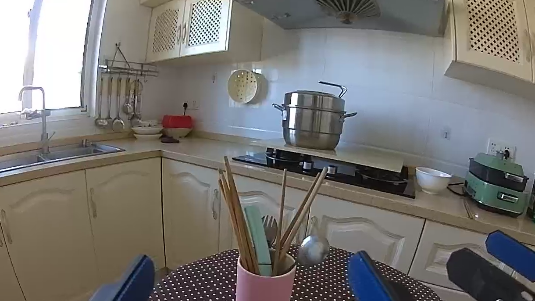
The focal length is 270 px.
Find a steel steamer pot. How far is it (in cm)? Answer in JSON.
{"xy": [313, 120], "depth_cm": 109.7}
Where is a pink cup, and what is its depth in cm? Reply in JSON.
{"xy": [265, 298], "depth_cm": 33.7}
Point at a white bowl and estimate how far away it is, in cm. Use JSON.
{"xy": [433, 180], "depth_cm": 82.5}
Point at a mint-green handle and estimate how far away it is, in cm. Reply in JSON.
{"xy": [258, 239], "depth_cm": 38.8}
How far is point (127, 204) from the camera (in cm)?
122.3
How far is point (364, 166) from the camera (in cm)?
104.7
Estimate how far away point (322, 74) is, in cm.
137.8
